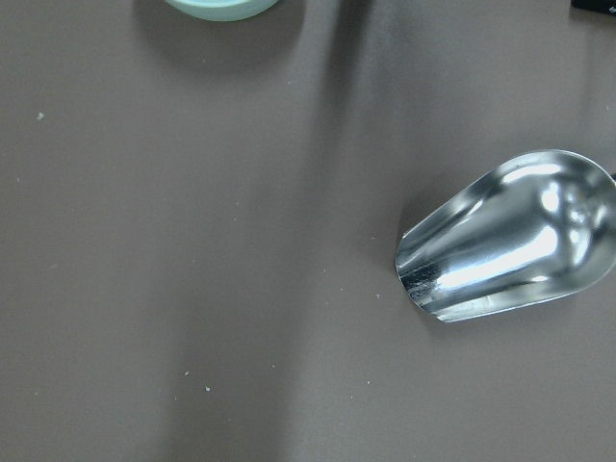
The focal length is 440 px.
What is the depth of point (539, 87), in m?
0.338
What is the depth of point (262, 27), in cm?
34.7
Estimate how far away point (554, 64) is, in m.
0.339
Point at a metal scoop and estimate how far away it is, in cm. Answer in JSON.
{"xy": [525, 238], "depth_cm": 28.1}
